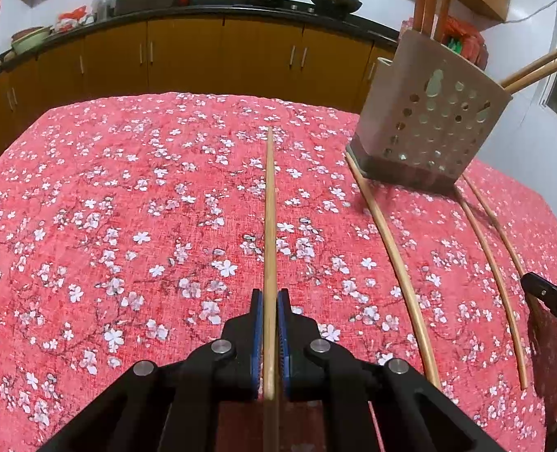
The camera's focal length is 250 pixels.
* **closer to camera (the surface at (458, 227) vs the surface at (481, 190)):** The surface at (458, 227)
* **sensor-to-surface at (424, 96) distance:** 6.2 in
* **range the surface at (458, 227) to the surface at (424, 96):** 5.2 in
